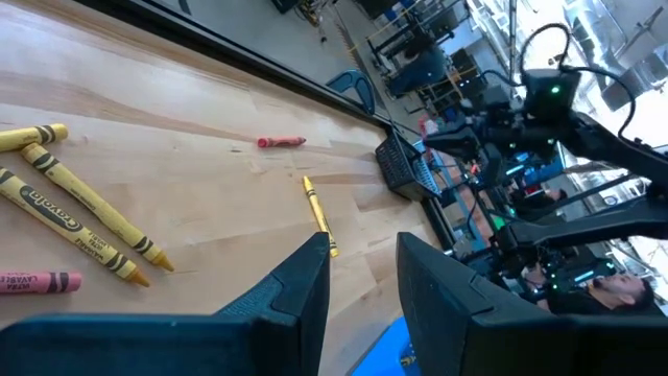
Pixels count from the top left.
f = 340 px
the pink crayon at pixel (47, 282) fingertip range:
14.0 centimetres
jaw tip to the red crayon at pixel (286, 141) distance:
28.6 centimetres
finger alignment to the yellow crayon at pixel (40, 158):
15.6 centimetres to the left, 1.4 centimetres up
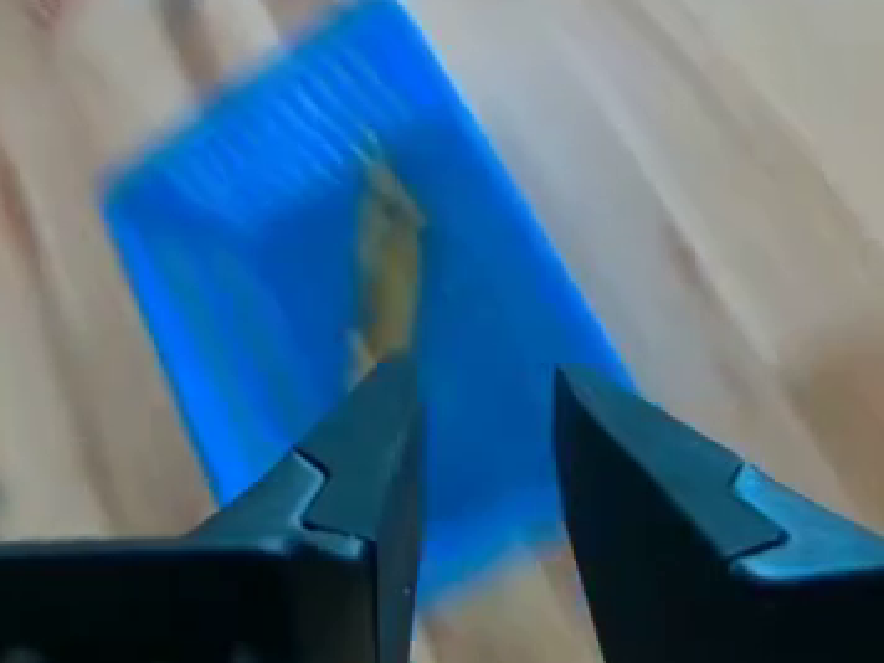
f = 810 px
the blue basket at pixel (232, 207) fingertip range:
19.5 centimetres
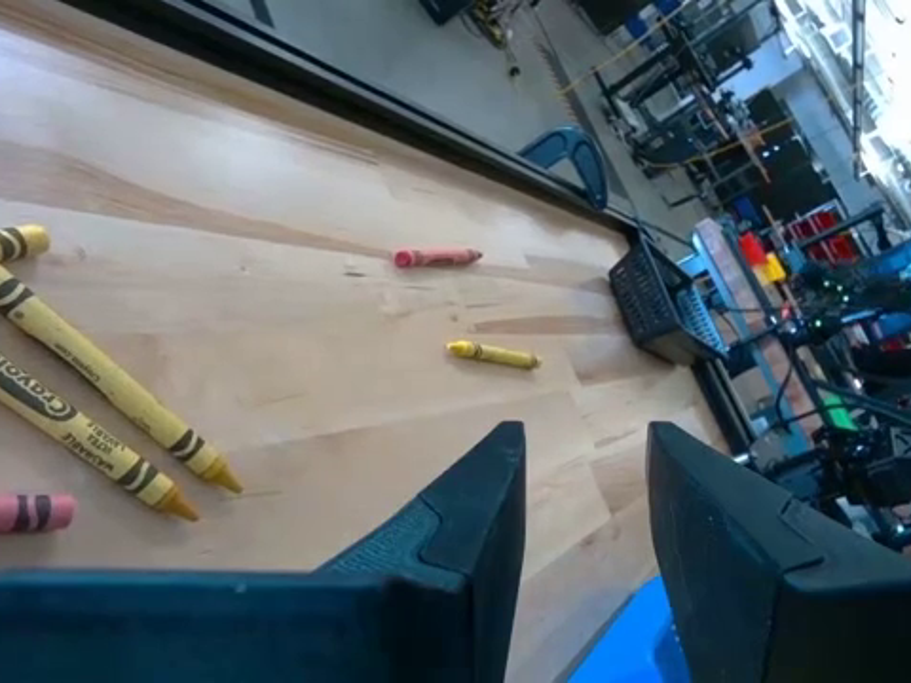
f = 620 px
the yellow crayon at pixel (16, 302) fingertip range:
16.6 centimetres
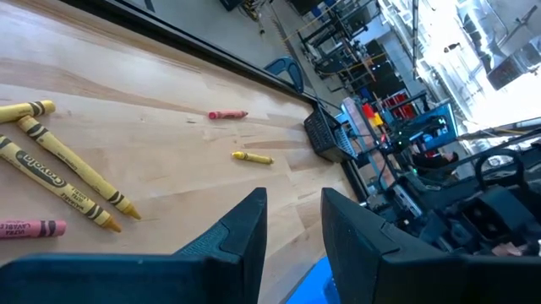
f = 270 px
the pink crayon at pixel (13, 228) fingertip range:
14.4 centimetres
